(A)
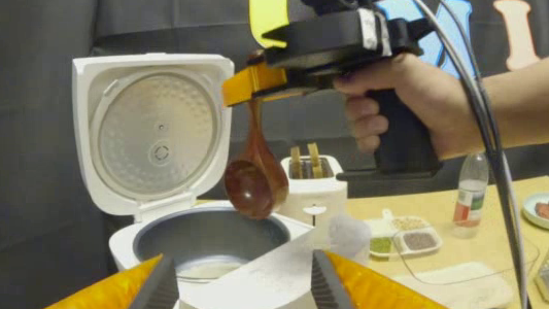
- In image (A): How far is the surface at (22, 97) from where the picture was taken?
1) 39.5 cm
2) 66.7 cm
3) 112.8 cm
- 2
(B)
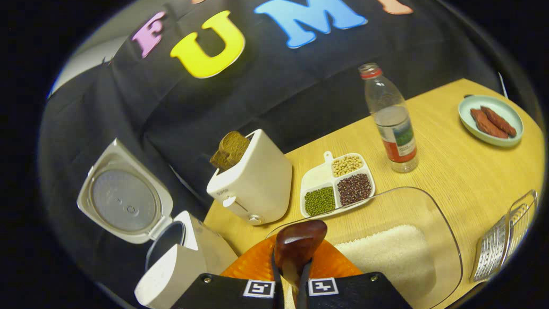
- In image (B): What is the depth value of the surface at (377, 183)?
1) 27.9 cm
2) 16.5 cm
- 1
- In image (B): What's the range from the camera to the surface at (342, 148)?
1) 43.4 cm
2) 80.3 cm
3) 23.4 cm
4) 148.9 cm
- 1
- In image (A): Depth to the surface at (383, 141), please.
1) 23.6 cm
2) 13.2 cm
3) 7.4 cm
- 1
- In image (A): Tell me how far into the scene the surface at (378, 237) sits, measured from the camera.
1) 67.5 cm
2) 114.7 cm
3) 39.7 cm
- 1
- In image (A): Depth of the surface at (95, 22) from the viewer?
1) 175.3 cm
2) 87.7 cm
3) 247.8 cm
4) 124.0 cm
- 2
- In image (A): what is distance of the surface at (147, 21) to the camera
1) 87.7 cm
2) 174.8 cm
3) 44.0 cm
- 1
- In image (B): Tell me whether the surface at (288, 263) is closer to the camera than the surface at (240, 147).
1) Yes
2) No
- 1
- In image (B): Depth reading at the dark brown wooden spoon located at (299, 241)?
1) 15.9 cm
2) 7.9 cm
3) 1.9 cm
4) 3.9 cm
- 2
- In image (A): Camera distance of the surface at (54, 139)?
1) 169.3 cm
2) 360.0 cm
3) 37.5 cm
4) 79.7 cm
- 4
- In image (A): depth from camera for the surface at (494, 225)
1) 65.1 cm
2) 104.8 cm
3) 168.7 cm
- 1
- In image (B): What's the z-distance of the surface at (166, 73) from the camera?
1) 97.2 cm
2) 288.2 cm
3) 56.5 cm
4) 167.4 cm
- 3
